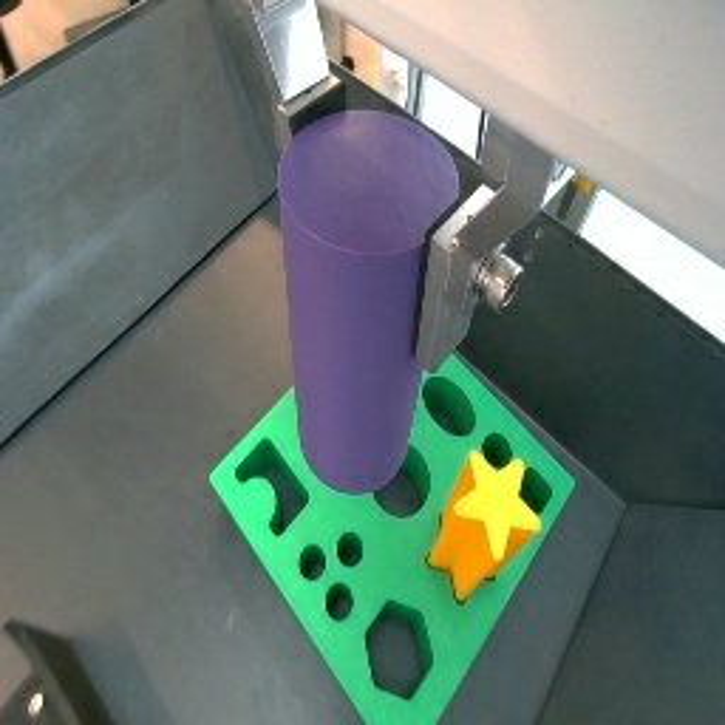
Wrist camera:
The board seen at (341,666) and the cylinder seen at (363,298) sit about 27.6 centimetres from each other.
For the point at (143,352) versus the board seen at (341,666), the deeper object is the point at (143,352).
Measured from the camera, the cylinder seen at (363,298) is 12.1 centimetres away.
